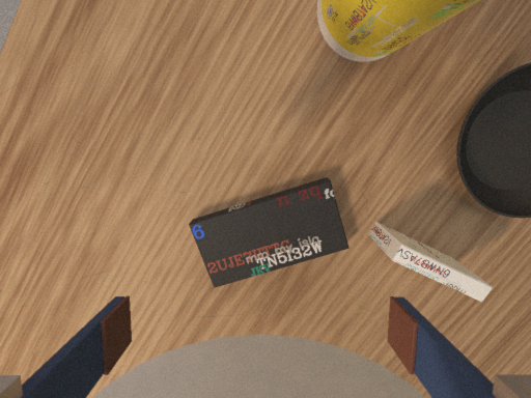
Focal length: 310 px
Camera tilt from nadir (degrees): 13
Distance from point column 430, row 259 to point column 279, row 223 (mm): 95
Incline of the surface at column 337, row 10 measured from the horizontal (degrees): 90
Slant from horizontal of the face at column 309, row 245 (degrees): 0
